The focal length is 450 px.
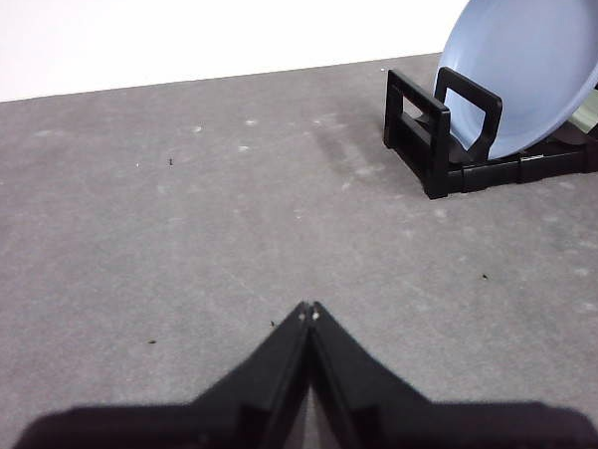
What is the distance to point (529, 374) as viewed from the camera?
23.7 cm

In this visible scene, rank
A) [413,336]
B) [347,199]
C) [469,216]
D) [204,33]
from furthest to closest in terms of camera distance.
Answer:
[204,33], [347,199], [469,216], [413,336]

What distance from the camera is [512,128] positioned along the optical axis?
1.253 ft

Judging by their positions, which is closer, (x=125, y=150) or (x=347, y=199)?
(x=347, y=199)

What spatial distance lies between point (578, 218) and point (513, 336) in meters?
0.147

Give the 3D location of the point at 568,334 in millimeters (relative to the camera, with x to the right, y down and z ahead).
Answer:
(154, 63, 256)

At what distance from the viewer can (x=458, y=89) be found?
41.3 centimetres

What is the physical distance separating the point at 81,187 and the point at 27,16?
0.341m

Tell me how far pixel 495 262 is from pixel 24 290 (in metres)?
0.326

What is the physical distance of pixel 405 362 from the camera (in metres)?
0.249

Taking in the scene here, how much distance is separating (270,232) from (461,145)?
0.629ft

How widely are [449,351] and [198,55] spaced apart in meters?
0.589

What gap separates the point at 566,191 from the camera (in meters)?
0.381

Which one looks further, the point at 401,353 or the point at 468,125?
the point at 468,125

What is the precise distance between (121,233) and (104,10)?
1.368 feet

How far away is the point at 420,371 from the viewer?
244 mm

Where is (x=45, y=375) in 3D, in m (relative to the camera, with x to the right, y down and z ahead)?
(-0.141, 0.085, 0.256)

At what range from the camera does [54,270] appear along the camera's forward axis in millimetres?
333

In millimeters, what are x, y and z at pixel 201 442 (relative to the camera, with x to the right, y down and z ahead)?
(-11, 25, 52)

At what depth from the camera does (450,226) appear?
351 mm

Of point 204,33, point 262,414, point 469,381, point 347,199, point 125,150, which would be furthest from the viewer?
point 204,33

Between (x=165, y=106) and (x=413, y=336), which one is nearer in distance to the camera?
(x=413, y=336)

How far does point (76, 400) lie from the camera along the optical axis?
24.2 cm
